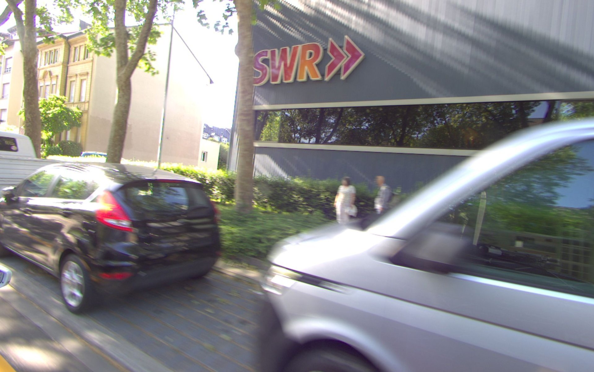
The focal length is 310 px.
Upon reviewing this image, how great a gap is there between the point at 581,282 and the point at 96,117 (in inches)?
1275

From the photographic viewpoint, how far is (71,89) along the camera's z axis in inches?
1123

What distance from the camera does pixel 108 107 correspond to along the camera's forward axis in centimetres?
2758

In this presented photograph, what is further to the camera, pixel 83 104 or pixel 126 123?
pixel 83 104

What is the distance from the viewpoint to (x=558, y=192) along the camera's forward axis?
3.75 ft

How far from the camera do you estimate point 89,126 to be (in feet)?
86.7

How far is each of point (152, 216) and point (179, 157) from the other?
1341 inches

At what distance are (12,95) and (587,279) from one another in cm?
4707

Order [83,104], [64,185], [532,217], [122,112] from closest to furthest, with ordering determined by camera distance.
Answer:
[532,217] < [64,185] < [122,112] < [83,104]

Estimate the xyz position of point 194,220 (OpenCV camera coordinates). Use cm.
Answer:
(-118, 29, 347)

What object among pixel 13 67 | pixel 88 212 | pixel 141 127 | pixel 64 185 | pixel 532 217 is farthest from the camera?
pixel 13 67

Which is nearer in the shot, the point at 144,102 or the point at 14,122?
the point at 144,102

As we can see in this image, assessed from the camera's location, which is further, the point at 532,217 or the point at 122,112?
the point at 122,112

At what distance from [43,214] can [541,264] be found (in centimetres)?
483

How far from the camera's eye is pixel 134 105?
1164 inches

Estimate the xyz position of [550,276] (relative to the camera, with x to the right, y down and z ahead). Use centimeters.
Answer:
(202, 63, 244)

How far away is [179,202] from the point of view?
385cm

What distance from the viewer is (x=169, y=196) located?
390 centimetres

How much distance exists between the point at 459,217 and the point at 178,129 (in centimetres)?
3638

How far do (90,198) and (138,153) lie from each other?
3085 centimetres

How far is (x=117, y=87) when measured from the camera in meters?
9.18

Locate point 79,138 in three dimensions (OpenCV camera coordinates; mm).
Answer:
(-19639, -4837, 27403)

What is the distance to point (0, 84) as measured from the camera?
3484 centimetres
